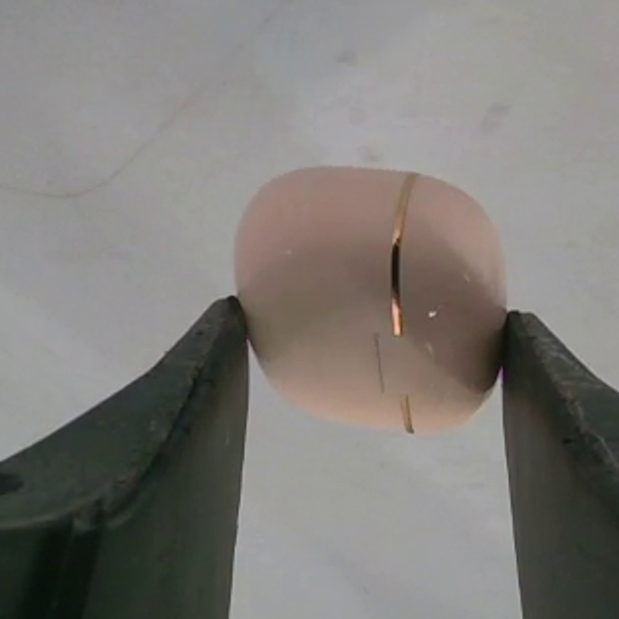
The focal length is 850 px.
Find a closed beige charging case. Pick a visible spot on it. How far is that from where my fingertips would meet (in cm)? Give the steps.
Where the fingertips would meet: pixel (384, 323), depth ≈ 14.9 cm
Closed beige charging case: pixel (371, 296), depth ≈ 12.8 cm
Ahead = object depth - fingertip depth = 12.8 - 14.9 = -2.1 cm
Right of the fingertips ≈ -0.2 cm
Down from the fingertips ≈ -0.7 cm
Total distance = sqrt(ahead^2 + right^2 + down^2) = sqrt((-2.1)^2 + (-0.2)^2 + (-0.7)^2) = 2.2 cm
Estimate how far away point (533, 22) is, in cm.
18.7
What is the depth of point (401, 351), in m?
0.133
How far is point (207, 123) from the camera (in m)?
0.224
